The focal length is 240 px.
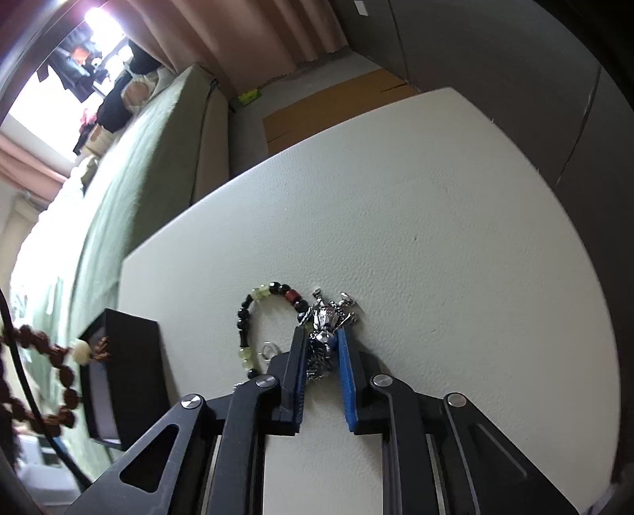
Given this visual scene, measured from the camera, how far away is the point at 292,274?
148 millimetres

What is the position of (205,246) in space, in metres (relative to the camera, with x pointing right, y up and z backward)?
(-0.096, 0.022, -0.188)

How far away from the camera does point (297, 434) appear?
115 millimetres

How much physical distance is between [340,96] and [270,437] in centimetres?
113.4

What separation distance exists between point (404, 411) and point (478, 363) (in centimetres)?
6.0

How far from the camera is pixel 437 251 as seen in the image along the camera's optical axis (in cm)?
11.8

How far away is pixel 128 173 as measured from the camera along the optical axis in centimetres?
42.0

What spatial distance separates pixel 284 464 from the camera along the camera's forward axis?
11.0 centimetres

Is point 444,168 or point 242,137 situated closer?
point 444,168

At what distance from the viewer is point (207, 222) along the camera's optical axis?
0.647 feet

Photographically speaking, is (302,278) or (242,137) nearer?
(302,278)

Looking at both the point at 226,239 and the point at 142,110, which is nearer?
the point at 226,239

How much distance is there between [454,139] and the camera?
13.1 cm

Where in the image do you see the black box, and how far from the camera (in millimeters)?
(127,357), 137 millimeters

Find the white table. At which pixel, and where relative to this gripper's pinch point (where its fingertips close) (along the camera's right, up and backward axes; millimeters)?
(436, 238), offset (61, 55, 9)

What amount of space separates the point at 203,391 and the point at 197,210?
0.16m

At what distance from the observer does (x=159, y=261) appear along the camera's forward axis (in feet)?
0.69

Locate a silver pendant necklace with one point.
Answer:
(327, 317)

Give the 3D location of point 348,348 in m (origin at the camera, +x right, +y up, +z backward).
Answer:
(0.011, -0.031, -0.099)

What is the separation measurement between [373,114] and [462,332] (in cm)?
17.1
